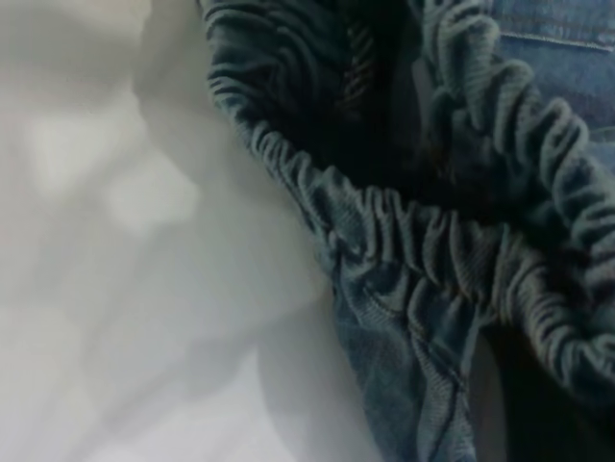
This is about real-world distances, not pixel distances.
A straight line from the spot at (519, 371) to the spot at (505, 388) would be 7 millimetres long.
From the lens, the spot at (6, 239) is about 181 millimetres away.
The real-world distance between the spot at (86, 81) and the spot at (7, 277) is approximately 66 millimetres.
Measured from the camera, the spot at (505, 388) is 96 millimetres away.
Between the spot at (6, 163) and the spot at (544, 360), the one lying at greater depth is the spot at (6, 163).
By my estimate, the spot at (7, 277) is 182 millimetres from the camera.
